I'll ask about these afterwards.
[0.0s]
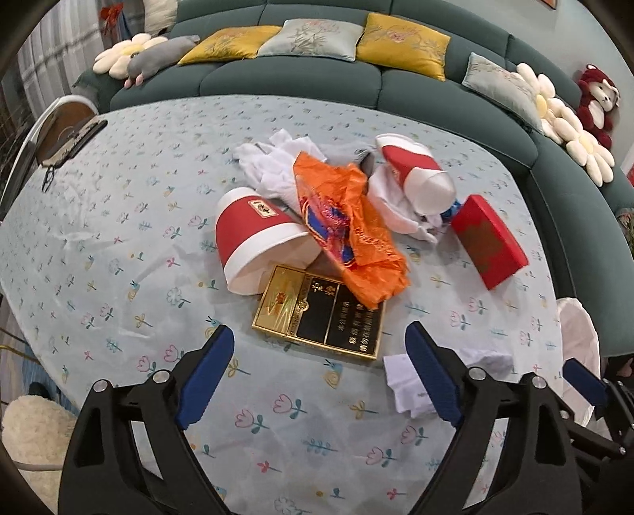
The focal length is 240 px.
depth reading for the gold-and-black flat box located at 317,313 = 18 cm
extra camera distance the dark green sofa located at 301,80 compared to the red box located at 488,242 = 49 cm
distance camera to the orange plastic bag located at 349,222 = 20 cm
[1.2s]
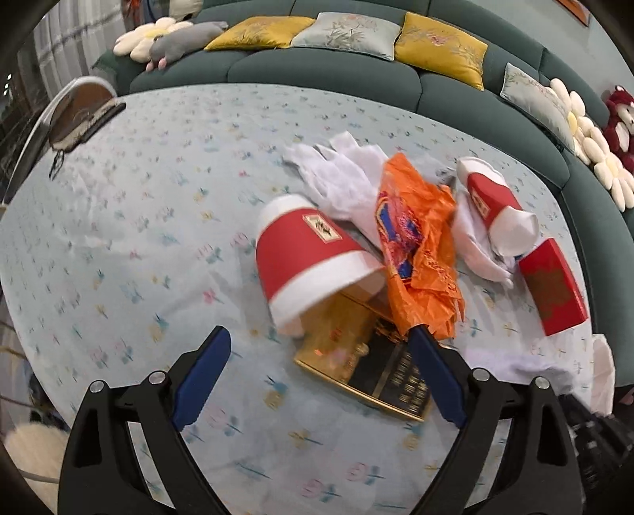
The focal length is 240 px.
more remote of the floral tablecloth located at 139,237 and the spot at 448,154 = The spot at 448,154
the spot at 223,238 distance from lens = 19 cm
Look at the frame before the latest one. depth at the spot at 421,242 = 23 cm
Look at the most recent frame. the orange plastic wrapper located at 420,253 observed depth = 15 cm
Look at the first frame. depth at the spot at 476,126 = 65 cm
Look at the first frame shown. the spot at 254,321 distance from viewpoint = 17 cm
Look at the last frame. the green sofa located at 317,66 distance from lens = 64 cm
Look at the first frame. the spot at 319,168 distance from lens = 22 cm
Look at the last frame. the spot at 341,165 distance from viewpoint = 23 cm
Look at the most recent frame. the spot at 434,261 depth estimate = 15 cm
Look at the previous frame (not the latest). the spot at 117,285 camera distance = 18 cm
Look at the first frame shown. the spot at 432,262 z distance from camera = 22 cm
